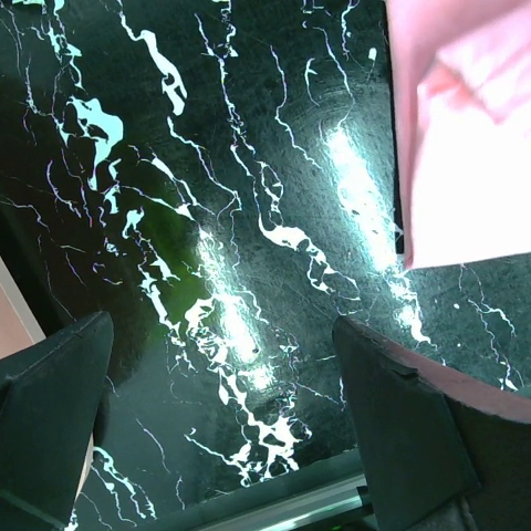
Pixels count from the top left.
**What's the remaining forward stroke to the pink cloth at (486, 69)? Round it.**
16 centimeters

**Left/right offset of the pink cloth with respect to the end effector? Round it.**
right: 15 centimeters

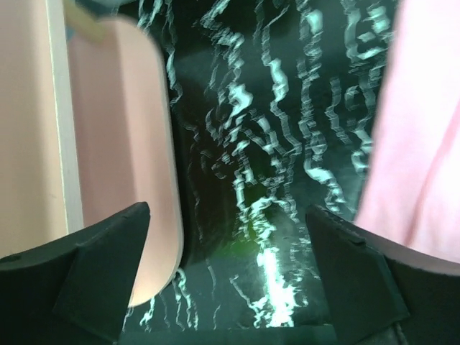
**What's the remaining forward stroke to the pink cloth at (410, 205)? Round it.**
9 centimeters

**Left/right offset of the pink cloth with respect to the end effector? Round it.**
right: 20 centimeters

